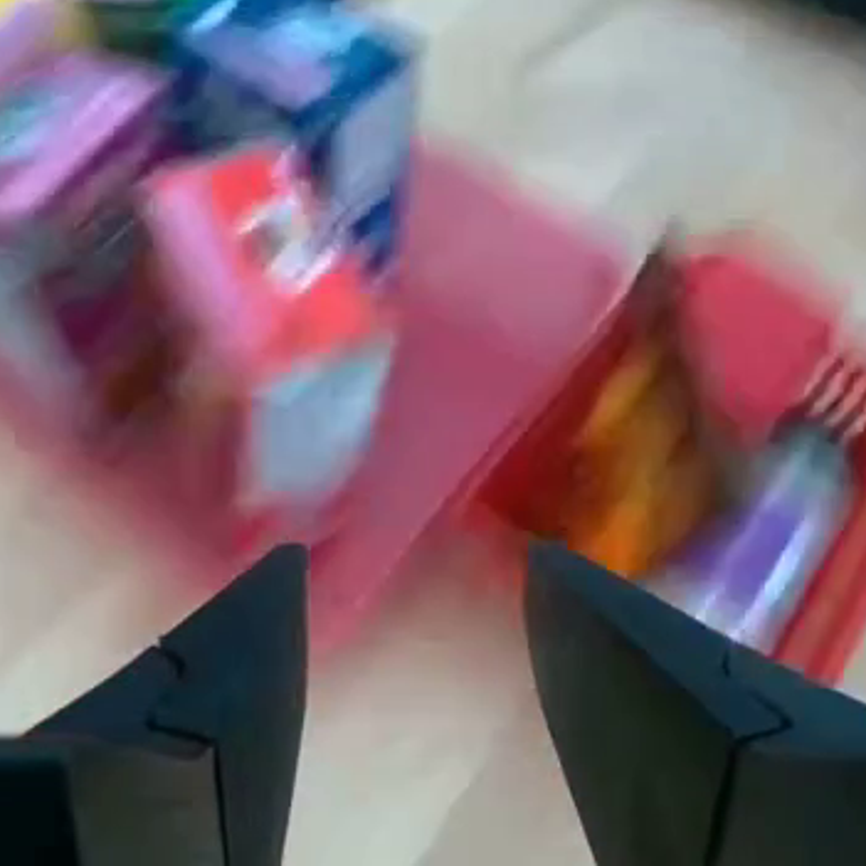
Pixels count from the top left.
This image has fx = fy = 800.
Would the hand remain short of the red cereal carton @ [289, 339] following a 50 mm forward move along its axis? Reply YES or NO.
YES
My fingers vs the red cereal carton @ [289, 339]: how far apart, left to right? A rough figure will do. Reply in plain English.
Lining my fingers up with the red cereal carton @ [289, 339] takes a sideways move of 2 cm left.
